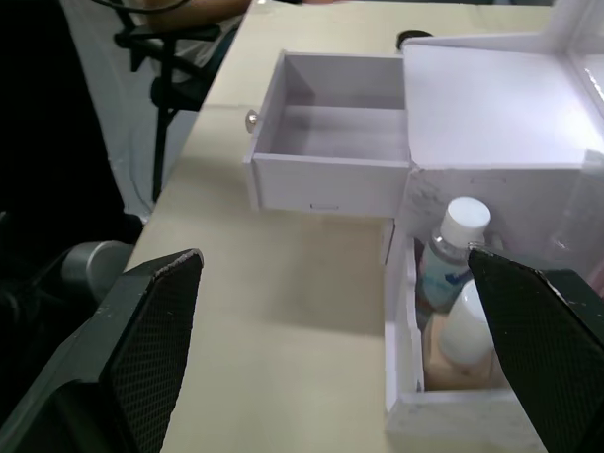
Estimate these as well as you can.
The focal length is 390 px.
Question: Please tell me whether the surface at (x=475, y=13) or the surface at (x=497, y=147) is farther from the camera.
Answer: the surface at (x=475, y=13)

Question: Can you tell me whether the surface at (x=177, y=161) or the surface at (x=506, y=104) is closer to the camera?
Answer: the surface at (x=506, y=104)

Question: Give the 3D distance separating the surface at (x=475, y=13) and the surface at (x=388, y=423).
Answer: 67.3cm

